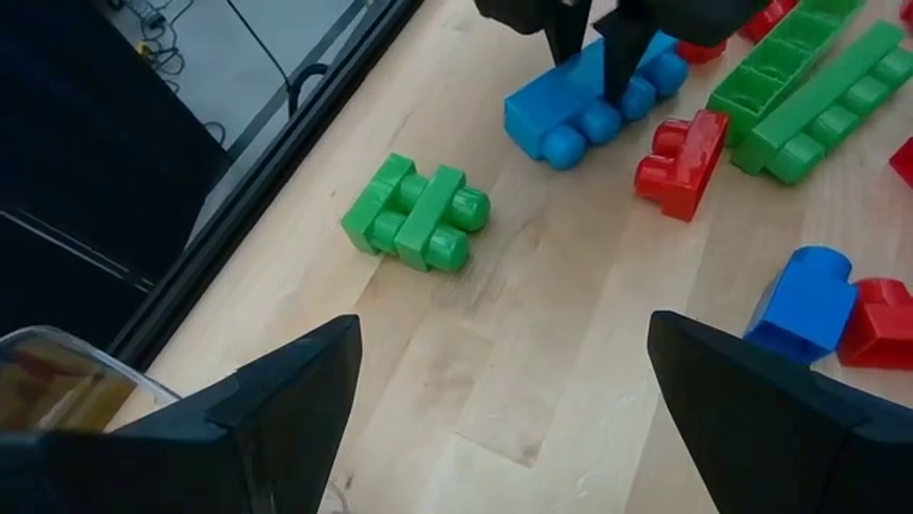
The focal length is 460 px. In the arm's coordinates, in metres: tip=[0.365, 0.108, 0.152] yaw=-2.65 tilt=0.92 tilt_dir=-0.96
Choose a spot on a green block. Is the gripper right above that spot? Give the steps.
Green block: pixel (415, 214)
Where the gripper would land: (527, 458)
Offset right in the picture ≈ -0.059 m
Offset up in the picture ≈ 0.138 m
Picture right, in the arm's axes = (cos(yaw), sin(yaw)) = (cos(-2.65), sin(-2.65)) = (-0.882, -0.472)
Picture up, in the arm's axes = (-sin(yaw), cos(yaw)) = (0.472, -0.882)
Move = offset right × picture right + offset up × picture up = -0.059 × (-0.882, -0.472) + 0.138 × (0.472, -0.882) = (0.117, -0.094) m
Goal = tip + move = (0.365, 0.108) + (0.117, -0.094) = (0.482, 0.014) m
Length of the move = √(0.117² + (-0.094)²) = 0.150 m
Lined up (within 0.02 m)? 0.150 ≥ 0.02, so no
